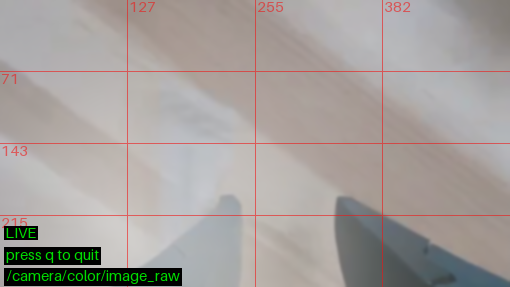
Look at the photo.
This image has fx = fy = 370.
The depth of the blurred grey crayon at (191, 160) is 11cm.
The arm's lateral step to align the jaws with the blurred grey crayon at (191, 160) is 3cm left.
